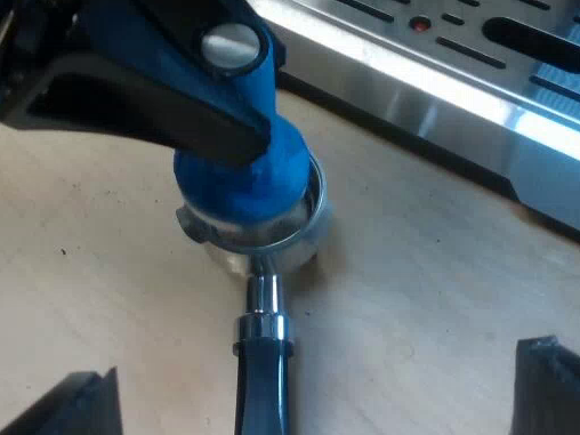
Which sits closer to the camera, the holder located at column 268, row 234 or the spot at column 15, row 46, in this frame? spot at column 15, row 46
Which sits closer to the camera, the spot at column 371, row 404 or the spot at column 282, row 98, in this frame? spot at column 371, row 404
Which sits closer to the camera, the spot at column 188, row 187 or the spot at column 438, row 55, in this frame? spot at column 188, row 187
